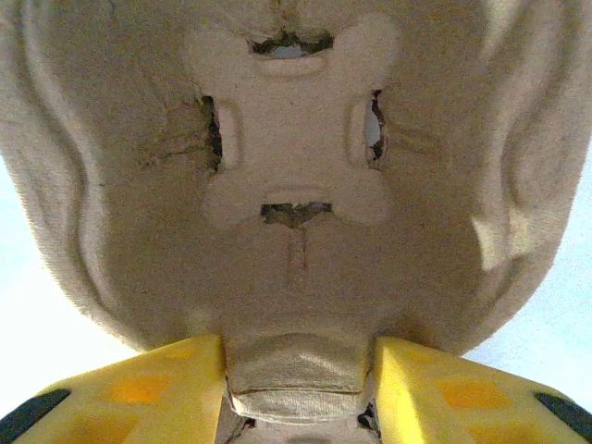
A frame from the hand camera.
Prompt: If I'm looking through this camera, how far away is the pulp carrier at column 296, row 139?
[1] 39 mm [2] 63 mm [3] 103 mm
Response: 3

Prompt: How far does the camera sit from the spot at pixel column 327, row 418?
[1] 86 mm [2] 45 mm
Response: 1

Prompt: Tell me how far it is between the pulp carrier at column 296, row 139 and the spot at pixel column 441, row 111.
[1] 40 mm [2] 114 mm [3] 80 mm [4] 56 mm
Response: 1

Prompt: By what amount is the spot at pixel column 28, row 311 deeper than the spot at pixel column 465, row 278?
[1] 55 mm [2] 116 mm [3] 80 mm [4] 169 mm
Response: 3

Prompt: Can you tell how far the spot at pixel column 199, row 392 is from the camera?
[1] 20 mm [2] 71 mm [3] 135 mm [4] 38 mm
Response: 2

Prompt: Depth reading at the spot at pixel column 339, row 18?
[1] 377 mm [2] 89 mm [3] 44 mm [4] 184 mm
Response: 2

